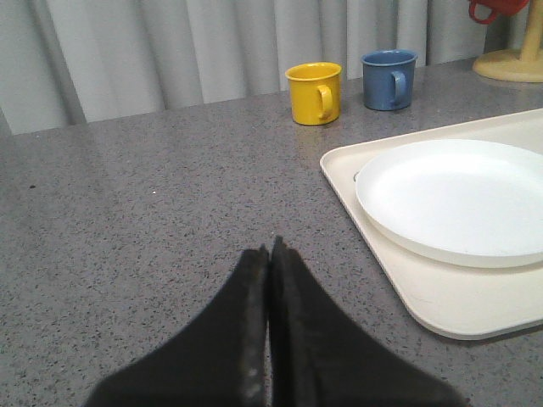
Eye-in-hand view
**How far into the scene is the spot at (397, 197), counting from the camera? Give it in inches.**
It's 15.7 inches away.

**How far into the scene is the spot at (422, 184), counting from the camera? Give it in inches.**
It's 16.2 inches away.

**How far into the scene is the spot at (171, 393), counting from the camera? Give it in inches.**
It's 2.2 inches away.

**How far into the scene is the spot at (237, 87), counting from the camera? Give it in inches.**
It's 28.5 inches away.

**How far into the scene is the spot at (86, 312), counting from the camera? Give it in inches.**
It's 12.6 inches away.

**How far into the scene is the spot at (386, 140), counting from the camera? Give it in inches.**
It's 19.2 inches away.

